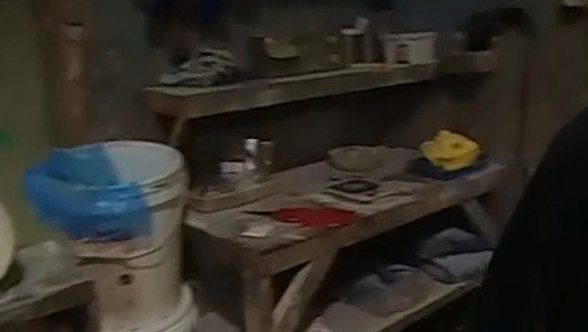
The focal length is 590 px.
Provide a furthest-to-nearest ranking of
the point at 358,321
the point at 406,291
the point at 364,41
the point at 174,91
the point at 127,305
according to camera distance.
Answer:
the point at 364,41
the point at 406,291
the point at 358,321
the point at 174,91
the point at 127,305

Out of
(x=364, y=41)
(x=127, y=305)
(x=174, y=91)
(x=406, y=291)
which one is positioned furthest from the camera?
(x=364, y=41)

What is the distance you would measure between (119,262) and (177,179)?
0.226 meters

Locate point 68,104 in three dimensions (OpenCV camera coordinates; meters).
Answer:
(-0.589, -0.160, 1.537)

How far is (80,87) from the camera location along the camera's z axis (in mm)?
1451

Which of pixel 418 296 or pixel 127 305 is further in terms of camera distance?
pixel 418 296

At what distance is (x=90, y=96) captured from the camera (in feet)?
4.861

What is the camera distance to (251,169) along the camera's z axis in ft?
5.670

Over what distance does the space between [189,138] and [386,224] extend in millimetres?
582

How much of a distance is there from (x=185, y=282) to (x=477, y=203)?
36.42 inches

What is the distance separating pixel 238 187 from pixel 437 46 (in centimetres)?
88.2

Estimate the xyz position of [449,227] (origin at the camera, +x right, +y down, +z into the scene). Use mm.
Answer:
(492, 194, 1858)

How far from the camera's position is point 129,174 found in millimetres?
1512

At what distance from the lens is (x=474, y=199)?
1.823 meters

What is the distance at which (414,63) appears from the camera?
2011 mm

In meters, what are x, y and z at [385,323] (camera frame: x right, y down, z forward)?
(0.261, 0.452, 1.684)

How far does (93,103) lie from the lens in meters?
1.505

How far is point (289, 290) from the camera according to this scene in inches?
55.17

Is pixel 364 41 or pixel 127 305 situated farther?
pixel 364 41

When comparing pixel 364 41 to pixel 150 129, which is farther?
pixel 364 41

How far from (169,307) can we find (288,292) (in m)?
0.292

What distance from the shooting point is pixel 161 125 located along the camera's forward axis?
1610 mm

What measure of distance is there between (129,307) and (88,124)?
530 millimetres
